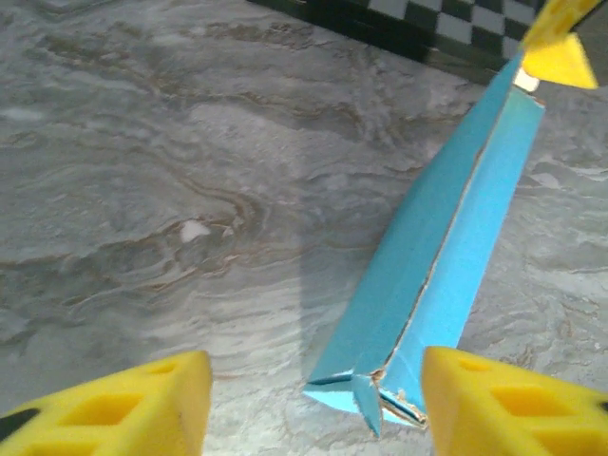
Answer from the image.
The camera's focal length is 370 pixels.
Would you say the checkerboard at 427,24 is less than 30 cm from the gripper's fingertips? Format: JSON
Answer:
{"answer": false}
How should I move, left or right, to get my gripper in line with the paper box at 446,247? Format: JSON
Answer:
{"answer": "right"}
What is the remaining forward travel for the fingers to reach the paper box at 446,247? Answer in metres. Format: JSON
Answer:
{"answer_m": 0.082}
